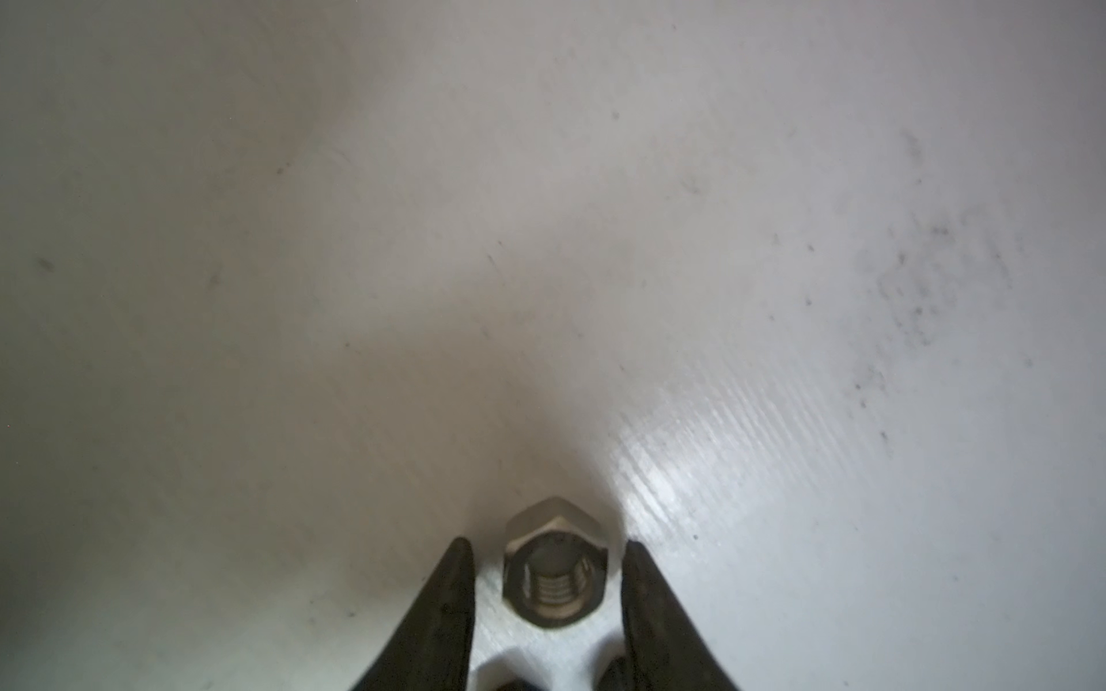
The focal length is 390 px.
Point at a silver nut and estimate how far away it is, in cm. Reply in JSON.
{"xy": [555, 553], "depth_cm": 9.2}
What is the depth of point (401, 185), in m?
0.08
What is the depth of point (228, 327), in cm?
8.4
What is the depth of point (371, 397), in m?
0.09
